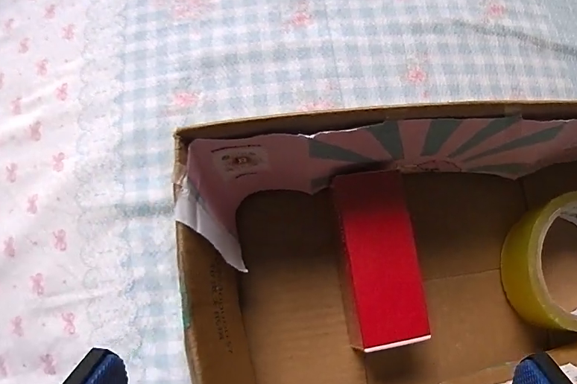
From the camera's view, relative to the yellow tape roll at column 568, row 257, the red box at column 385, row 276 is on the left.
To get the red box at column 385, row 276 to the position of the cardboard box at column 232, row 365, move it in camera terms 8 cm to the left, 5 cm down and 2 cm back.
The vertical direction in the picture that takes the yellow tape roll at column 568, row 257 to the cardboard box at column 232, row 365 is down.
